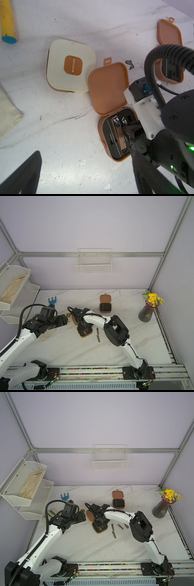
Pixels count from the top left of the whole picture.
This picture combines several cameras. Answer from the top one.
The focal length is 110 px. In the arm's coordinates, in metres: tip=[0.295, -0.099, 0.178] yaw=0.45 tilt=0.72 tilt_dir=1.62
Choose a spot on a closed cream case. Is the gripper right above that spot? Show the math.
Closed cream case: pixel (70, 67)
Where the gripper would land: (65, 133)
Error right in the image ≈ 0.001 m
Error up in the image ≈ 0.134 m
Image right, in the arm's axes = (cos(yaw), sin(yaw)) = (cos(0.45), sin(0.45)) = (0.900, 0.435)
Image up, in the arm's axes = (-sin(yaw), cos(yaw)) = (-0.435, 0.900)
Move = error right × image right + error up × image up = 0.001 × (0.900, 0.435) + 0.134 × (-0.435, 0.900) = (-0.057, 0.121) m
New position = tip + move = (0.295, -0.099) + (-0.057, 0.121) = (0.238, 0.022) m
Distance to move = √((-0.057)² + 0.121²) = 0.134 m
Lined up (within 0.02 m)? 0.134 ≥ 0.02, so no
